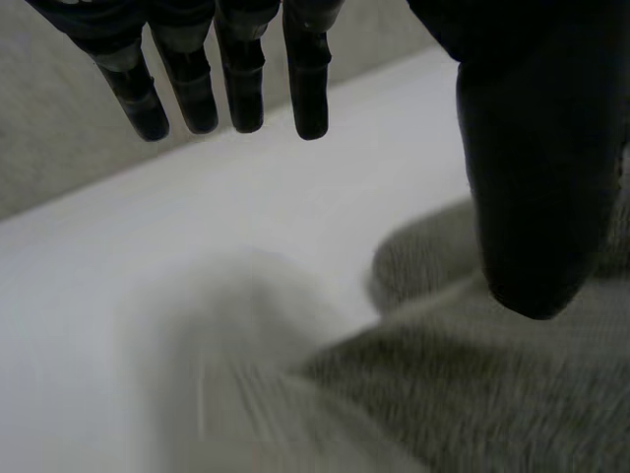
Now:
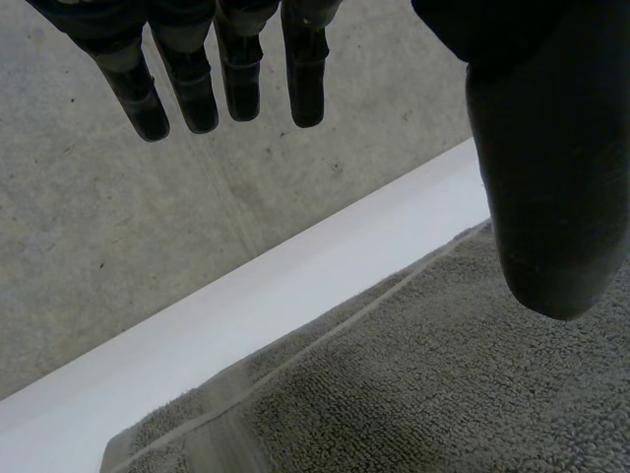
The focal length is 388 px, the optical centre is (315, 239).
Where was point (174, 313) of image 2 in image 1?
[90, 196]
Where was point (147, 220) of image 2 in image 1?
[57, 87]
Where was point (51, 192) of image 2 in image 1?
out of view
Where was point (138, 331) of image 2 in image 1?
[48, 211]
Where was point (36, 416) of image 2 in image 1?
out of view
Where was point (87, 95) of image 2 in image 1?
out of view
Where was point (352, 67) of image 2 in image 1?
out of view
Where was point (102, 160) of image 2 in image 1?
out of view
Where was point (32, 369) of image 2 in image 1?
out of view
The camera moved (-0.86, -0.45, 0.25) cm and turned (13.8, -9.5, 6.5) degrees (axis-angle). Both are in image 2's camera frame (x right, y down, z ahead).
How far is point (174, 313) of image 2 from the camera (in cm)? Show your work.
In image 1: (90, 196)
Lens distortion: small
Corrected for the turn = (90, 196) rotated by (-13.8, 9.5, -6.5) degrees = (170, 310)
Shift in x = 170 - 174 = -4 px, too small to triangulate
Depth ~ 54.5 cm
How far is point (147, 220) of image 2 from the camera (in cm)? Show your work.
In image 1: (57, 87)
Lens distortion: small
Corrected for the turn = (57, 87) rotated by (-13.8, 9.5, -6.5) degrees = (143, 218)
Shift in x = 143 - 147 = -4 px, too small to triangulate
Depth ~ 57.5 cm
